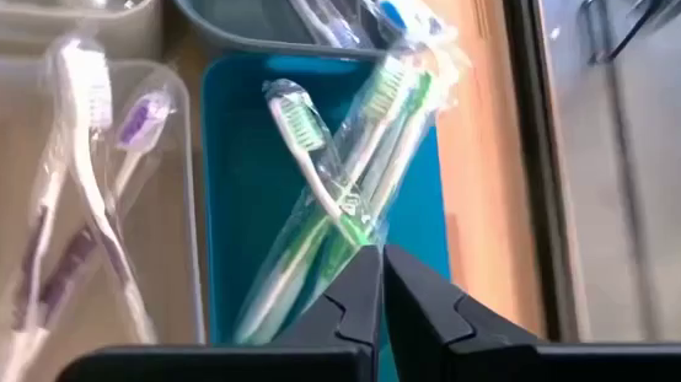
Tell me how far into the scene the grey bin near (213, 5) sits, measured from the camera. -> 9.8 inches.
I need to know which is nearer the camera, the surface at (430, 342) or the blue bin near (224, 191). -> The surface at (430, 342).
Estimate depth: the surface at (26, 129). -> 8.5 inches.
Distance from camera to the surface at (566, 265): does it exceed 20 inches? (Y/N) -> N.
Report the depth value at the surface at (653, 199). -> 62.2 inches.
